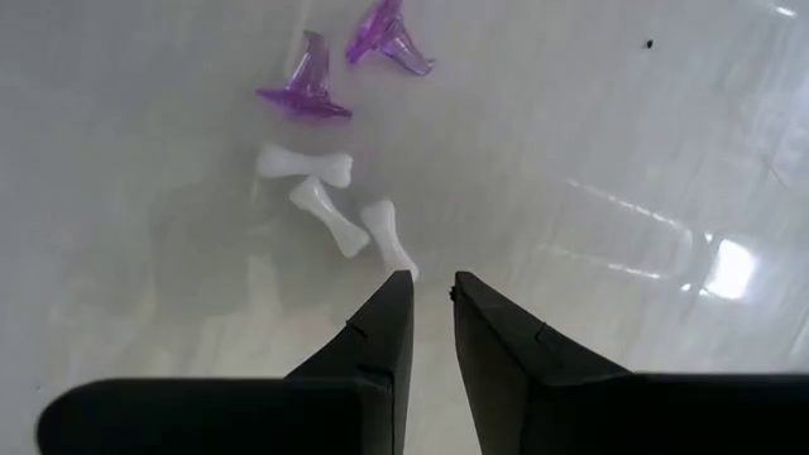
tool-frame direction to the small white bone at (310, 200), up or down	up
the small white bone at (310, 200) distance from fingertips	0.044 m
